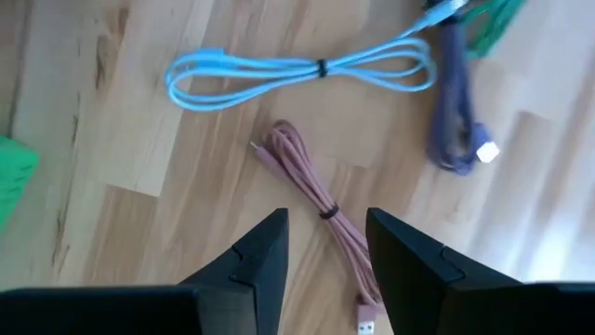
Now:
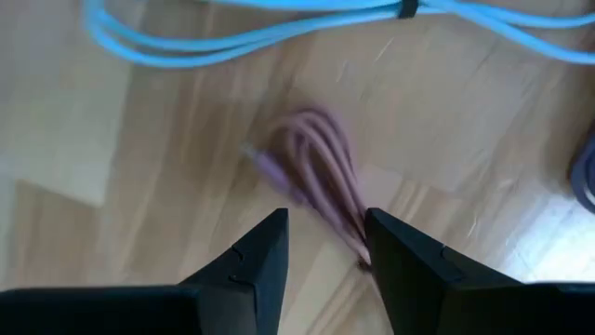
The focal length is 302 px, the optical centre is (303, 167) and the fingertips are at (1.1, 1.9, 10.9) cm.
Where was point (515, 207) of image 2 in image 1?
[405, 172]
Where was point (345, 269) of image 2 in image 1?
[313, 226]
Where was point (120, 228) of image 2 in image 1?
[170, 210]
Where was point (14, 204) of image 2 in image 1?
[102, 201]
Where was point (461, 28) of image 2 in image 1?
[351, 80]
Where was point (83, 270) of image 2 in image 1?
[142, 244]
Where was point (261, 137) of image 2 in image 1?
[259, 139]
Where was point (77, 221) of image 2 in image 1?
[142, 207]
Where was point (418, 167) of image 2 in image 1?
[345, 153]
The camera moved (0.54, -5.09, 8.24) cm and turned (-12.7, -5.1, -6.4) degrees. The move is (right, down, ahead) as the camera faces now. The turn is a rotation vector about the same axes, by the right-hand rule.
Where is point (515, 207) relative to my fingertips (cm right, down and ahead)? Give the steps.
Match in image 1: (405, 172)
Lens distortion: small
Without the rotation = (405, 172) rotated by (12.7, 5.1, 6.4) degrees = (441, 117)
Shift in y = 117 - 207 = -90 px
Pixels from centre = 117 - 167 = -50 px
Depth = (focal length × move down - pixels from centre × move ahead) / shift = (302 × (-5.09) - (-50) × 8.24) / (-90) = (-1537.18 - (-412)) / (-90) = -1125.18 / (-90) = 12.5 cm
Right of the camera ≈ 8.9 cm
Down from the camera ≈ 1.7 cm
From the fingertips = (right, down, depth) - fingertips = (8.9, 1.7, 12.5) - (1.1, 1.9, 10.9) = (7.8, -0.2, 1.6) cm
Between the fingers? no
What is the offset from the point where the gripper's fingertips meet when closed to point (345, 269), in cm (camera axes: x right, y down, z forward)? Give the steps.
Match in image 1: (313, 226)
Lens distortion: small
Without the rotation = (313, 226) rotated by (12.7, 5.1, 6.4) degrees = (337, 161)
Shift in y = 161 - 269 = -108 px
Pixels from centre = 161 - 167 = -6 px
Depth = (focal length × move down - pixels from centre × move ahead) / shift = (302 × (-5.09) - (-6) × 8.24) / (-108) = (-1537.18 - (-49.44)) / (-108) = -1487.74 / (-108) = 13.8 cm
Right of the camera = (x - centre x) × depth / focal length = (345 - 303) × 13.8 / 302 = 1.9 cm
Down from the camera = (y - centre y) × depth / focal length = (269 - 167) × 13.8 / 302 = 4.7 cm
From the fingertips = (right, down, depth) - fingertips = (1.9, 4.7, 13.8) - (1.1, 1.9, 10.9) = (0.8, 2.8, 2.9) cm
Between the fingers? no
